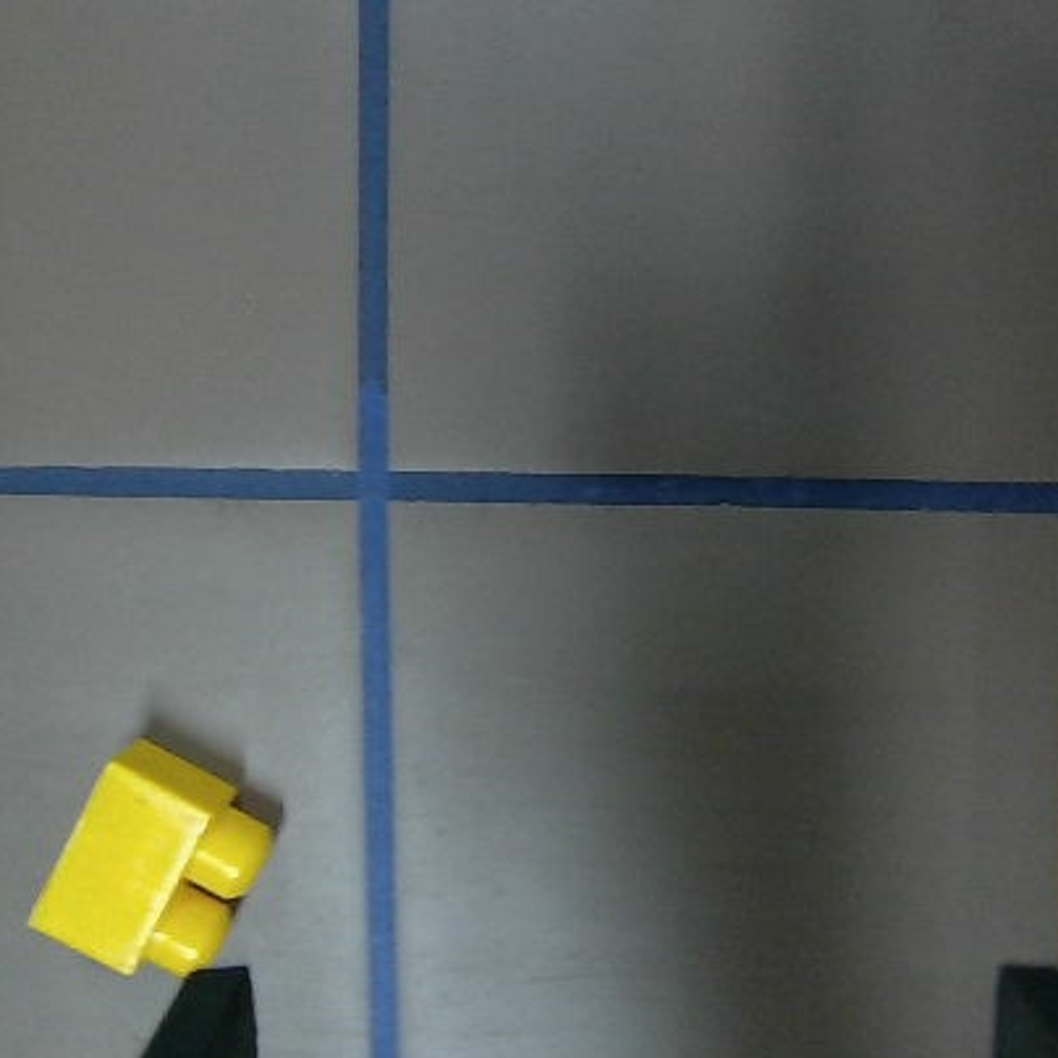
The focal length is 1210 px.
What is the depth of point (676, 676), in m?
0.411
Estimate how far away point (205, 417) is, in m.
0.407
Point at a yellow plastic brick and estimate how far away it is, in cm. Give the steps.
Position in the image: (155, 860)
Edge pixels: (105, 965), (207, 773)
Size in the image = √((207 - 105)² + (965 - 773)²) = 217 px
Actual size ≈ 6.8 cm
Distance from the camera = focal length × actual size / size in the image = 1210 × 6.8 / 217 = 37.9 cm
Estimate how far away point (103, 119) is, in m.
0.401
